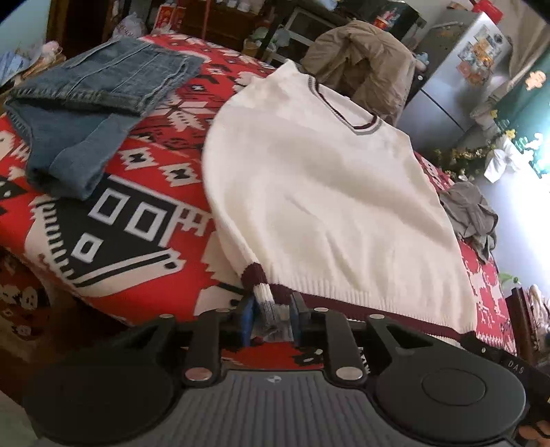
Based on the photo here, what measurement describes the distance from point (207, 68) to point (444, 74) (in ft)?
5.209

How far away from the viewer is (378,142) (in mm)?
468

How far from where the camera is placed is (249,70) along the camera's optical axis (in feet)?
1.378

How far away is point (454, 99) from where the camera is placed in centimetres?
120.1

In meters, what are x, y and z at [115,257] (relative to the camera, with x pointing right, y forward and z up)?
(-0.107, 0.148, -0.012)

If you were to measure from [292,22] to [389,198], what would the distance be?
70.83 inches

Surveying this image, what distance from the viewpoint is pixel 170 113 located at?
0.250 metres

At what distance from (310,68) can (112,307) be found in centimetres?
120.4

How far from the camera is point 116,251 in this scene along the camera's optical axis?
0.150m

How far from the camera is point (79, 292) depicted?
0.439 ft

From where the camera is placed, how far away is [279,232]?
0.212m

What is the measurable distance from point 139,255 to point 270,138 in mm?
178

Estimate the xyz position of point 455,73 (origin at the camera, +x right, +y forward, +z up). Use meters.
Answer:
(1.152, 1.057, 1.061)

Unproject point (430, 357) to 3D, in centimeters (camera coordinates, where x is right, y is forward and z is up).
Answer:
(4.7, 6.1, -3.6)

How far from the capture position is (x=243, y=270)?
16.7cm

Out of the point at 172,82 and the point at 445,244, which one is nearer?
the point at 172,82

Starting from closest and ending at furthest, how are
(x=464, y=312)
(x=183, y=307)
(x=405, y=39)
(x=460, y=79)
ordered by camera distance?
(x=183, y=307) < (x=464, y=312) < (x=460, y=79) < (x=405, y=39)

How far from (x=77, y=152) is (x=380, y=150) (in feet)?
1.579

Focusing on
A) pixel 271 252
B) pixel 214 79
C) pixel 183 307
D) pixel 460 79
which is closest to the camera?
pixel 183 307

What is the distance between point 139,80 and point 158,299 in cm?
23.6

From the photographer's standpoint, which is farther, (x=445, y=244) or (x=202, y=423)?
(x=445, y=244)

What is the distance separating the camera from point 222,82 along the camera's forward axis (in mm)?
347
